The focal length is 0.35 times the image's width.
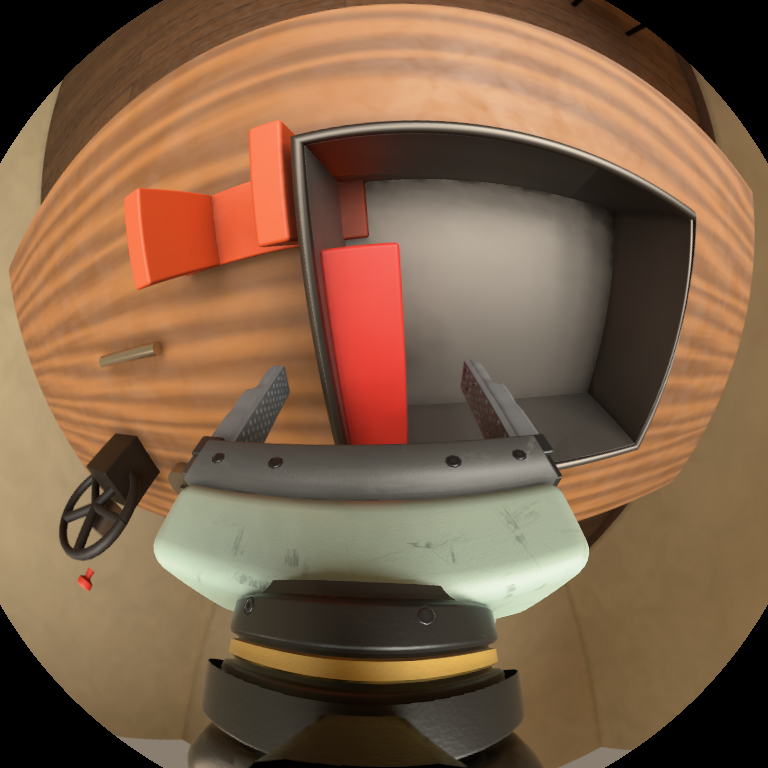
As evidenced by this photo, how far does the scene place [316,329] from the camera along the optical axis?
11.1cm

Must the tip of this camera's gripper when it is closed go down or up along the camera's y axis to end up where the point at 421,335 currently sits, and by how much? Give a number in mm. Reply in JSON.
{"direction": "up", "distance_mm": 33}

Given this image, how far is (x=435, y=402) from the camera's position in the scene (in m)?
0.24

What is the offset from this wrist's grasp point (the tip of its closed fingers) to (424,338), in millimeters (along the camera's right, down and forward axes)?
(38, -31, 43)

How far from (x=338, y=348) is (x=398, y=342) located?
29mm

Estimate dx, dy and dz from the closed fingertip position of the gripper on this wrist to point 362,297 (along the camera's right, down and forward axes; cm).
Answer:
(-0.3, -3.4, -5.0)

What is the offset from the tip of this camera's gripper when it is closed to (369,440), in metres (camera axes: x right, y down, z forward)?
(-0.002, 0.038, -0.009)

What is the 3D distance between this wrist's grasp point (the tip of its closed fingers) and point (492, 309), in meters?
0.11

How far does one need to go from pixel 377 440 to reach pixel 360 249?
0.10m

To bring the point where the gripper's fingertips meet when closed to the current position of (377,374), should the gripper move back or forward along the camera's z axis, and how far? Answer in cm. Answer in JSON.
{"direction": "back", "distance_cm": 3.1}

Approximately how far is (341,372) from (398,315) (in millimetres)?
40

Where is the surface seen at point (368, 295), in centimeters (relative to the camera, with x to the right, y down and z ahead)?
(-0.7, -3.9, 11.4)

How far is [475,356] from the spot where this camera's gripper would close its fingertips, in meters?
0.10

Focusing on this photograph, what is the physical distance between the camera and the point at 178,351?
0.22 metres

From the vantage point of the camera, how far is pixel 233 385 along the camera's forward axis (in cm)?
23.5

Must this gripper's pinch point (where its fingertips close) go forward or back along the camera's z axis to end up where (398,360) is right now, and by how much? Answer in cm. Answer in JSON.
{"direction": "back", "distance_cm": 3.5}

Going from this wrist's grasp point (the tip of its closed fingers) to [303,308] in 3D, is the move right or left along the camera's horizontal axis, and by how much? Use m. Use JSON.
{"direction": "left", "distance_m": 0.057}

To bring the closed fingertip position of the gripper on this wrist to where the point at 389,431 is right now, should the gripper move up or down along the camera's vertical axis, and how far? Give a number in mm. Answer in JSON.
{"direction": "down", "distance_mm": 32}

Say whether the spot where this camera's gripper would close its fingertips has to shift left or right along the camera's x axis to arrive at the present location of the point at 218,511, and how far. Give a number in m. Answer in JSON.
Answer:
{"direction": "left", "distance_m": 0.035}

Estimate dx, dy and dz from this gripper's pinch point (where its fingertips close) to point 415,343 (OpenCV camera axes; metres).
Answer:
(0.031, -0.027, 0.045)
